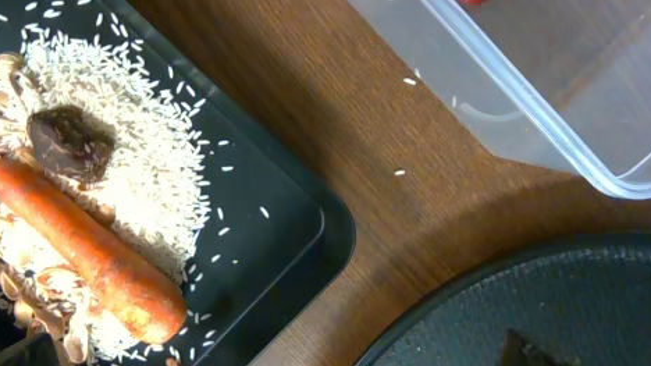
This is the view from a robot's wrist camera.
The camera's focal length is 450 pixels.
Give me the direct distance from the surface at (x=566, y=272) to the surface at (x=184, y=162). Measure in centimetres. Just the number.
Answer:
22.6
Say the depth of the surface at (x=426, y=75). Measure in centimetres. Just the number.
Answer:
25.1
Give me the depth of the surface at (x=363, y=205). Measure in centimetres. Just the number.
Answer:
25.6
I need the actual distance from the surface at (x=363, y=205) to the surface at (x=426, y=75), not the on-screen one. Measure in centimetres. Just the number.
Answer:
7.8
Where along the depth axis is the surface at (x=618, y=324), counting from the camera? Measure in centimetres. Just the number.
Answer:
28.0
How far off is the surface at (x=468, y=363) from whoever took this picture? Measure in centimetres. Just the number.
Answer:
27.0
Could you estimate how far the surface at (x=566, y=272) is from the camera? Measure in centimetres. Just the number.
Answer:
27.1
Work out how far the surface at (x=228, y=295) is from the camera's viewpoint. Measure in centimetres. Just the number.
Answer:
25.0
